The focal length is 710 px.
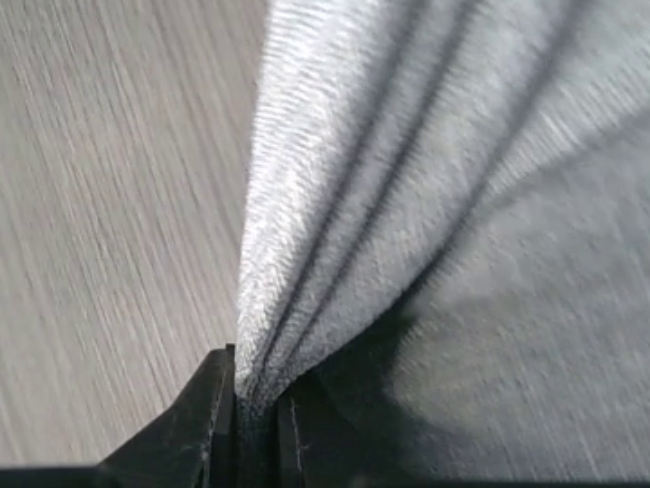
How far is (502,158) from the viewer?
121 mm

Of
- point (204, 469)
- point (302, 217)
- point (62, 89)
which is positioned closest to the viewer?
point (204, 469)

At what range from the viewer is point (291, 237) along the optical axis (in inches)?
5.29

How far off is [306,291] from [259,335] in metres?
0.012

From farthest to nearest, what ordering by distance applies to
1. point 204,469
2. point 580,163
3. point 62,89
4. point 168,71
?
point 62,89 → point 168,71 → point 580,163 → point 204,469

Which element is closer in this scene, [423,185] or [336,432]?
[336,432]

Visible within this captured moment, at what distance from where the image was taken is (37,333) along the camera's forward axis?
217 millimetres

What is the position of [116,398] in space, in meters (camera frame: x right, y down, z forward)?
(-0.060, 0.044, 0.197)

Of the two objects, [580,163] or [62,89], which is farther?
[62,89]

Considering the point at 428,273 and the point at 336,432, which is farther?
the point at 428,273

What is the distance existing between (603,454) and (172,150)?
0.110 metres

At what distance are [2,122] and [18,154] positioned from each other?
0.011 meters

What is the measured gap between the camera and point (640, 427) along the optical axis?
4.43 inches

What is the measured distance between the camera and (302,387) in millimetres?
117

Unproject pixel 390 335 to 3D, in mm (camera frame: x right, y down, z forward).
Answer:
(13, 18, 138)

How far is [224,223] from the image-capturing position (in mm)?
159

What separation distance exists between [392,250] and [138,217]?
0.076m

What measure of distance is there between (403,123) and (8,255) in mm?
150

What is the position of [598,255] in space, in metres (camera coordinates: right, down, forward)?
(0.042, 0.002, 0.113)

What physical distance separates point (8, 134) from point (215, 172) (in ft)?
0.284

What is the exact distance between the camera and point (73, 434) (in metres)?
0.214

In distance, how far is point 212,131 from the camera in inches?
6.15

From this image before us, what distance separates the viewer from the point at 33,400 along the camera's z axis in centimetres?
22.6
